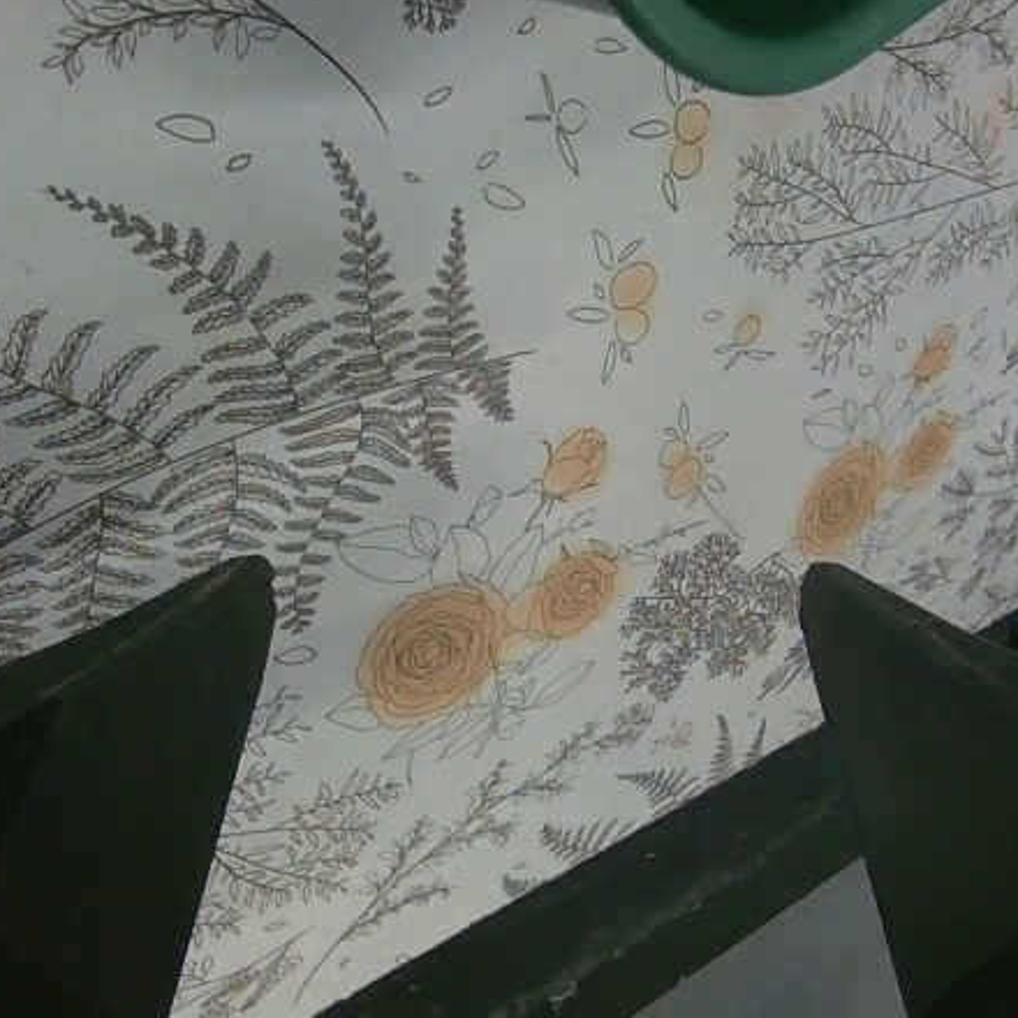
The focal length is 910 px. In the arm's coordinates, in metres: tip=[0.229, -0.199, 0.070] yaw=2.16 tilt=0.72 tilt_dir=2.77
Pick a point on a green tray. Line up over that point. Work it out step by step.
Green tray: at (760, 1)
Spot straight below the gripper: (387, 457)
Offset right in the image ≈ 0.013 m
Offset up in the image ≈ 0.085 m
Image right, in the arm's axes = (cos(yaw), sin(yaw)) = (cos(2.16), sin(2.16)) = (-0.556, 0.831)
Image up, in the arm's axes = (-sin(yaw), cos(yaw)) = (-0.831, -0.556)
Move = offset right * image right + offset up * image up = 0.013 * (-0.556, 0.831) + 0.085 * (-0.831, -0.556) = (-0.078, -0.036) m
Target = tip + move = (0.229, -0.199) + (-0.078, -0.036) = (0.151, -0.235) m
Distance to move = sqrt((-0.078)^2 + (-0.036)^2) = 0.086 m
Lined up before moving (within 0.02 m)? 0.086 >= 0.02, so no
